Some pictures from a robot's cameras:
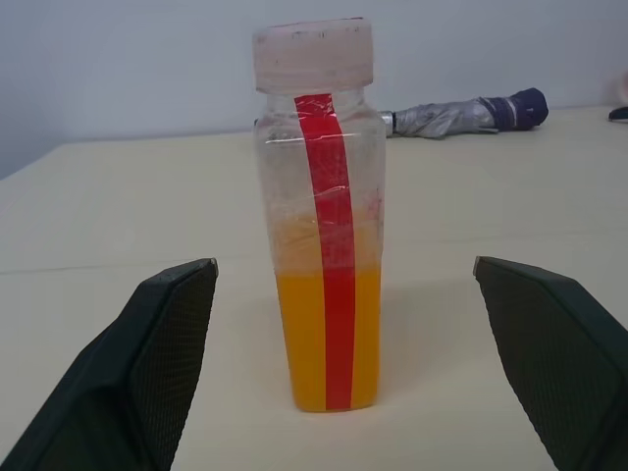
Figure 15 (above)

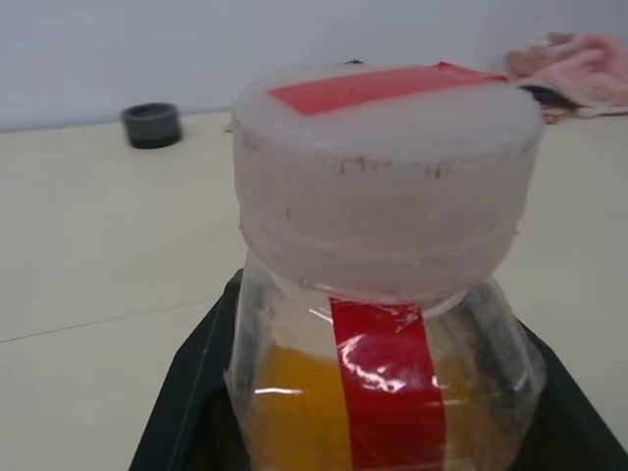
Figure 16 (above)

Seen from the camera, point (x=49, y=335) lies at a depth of 22.7 cm.
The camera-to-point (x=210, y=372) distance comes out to 6.3 cm.
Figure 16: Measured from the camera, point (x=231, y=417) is 6.3 cm away.
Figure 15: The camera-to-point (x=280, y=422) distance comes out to 17.9 cm.
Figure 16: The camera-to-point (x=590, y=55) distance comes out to 55.7 cm.
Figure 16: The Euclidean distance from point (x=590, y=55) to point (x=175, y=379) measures 71.0 cm.
